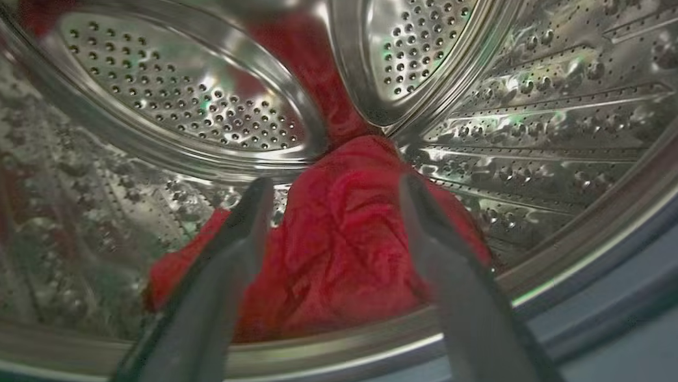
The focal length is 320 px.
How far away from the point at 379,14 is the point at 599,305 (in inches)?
12.71

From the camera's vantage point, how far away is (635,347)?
121mm

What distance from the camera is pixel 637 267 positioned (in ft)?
0.417

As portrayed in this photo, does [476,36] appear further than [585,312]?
Yes

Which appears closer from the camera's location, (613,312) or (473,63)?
(613,312)

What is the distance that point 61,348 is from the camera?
5.69 inches

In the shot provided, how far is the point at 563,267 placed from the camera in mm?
150

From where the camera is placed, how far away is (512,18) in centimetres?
31.4

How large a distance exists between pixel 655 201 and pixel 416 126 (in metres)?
0.296

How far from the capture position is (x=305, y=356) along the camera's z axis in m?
0.180

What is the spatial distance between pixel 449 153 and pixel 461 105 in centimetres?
6.3

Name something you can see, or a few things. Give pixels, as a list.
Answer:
- crumpled red garment (346, 252)

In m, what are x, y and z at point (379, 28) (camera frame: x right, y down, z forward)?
(0.045, -0.182, 0.346)

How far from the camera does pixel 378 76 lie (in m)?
0.378

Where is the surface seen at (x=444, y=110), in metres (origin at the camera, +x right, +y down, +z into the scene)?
(0.130, -0.099, 0.387)

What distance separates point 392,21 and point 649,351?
34.4 cm

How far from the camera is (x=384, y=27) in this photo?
346mm
